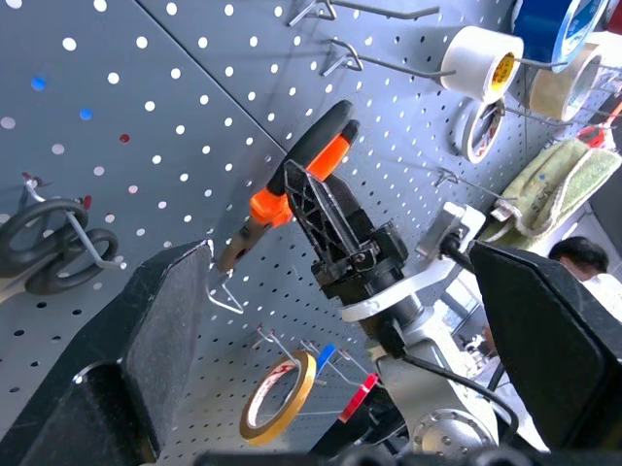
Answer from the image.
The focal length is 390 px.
Input: For this image, determine the depth of the spot at pixel (x=163, y=399).
(1) 26mm
(2) 74mm
(3) 44mm
Output: (2) 74mm
Input: Order the spot at pixel (x=105, y=316) and the spot at pixel (x=257, y=319) by distance to the camera: which is closest?
(1) the spot at pixel (x=105, y=316)
(2) the spot at pixel (x=257, y=319)
Output: (1) the spot at pixel (x=105, y=316)
Input: Distance of the spot at pixel (x=390, y=378) from the lens?
(1) 136mm
(2) 287mm
(3) 65mm
Output: (2) 287mm
Input: What's the distance from my viewpoint to the spot at pixel (x=32, y=172)?
(1) 309mm
(2) 193mm
(3) 120mm
(4) 495mm
Output: (2) 193mm
